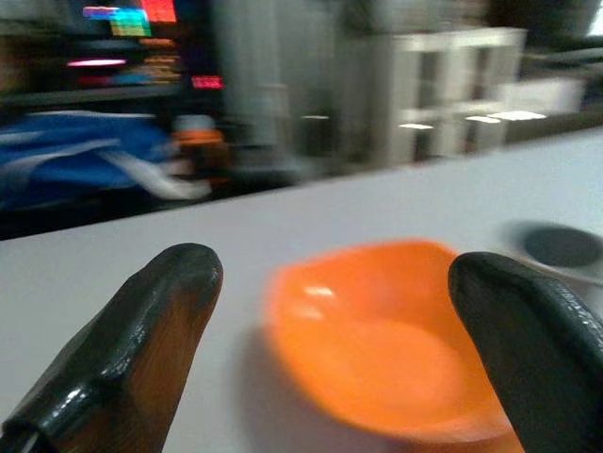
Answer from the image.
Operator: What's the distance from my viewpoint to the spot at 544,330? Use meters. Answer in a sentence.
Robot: The distance from the camera to the spot at 544,330 is 0.067 m.
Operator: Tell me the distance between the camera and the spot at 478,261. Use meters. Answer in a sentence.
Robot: The spot at 478,261 sits 0.091 m from the camera.
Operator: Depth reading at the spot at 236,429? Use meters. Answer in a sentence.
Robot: The depth of the spot at 236,429 is 0.263 m.
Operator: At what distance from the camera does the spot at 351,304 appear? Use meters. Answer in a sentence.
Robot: The range from the camera to the spot at 351,304 is 0.341 m.
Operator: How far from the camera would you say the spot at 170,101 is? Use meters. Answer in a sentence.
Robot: Relative to the camera, the spot at 170,101 sits at a depth of 0.871 m.
